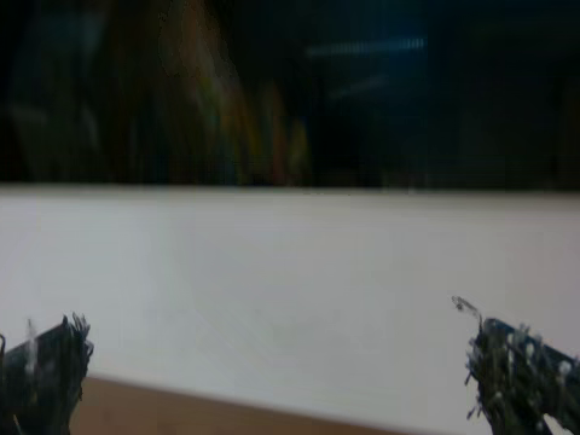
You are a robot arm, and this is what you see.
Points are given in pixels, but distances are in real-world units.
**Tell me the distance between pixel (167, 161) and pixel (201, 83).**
Approximately 6.6 inches

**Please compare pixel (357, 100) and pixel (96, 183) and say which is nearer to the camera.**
Pixel (357, 100)

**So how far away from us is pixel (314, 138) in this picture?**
Approximately 28.1 inches

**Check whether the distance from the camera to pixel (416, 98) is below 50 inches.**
Yes

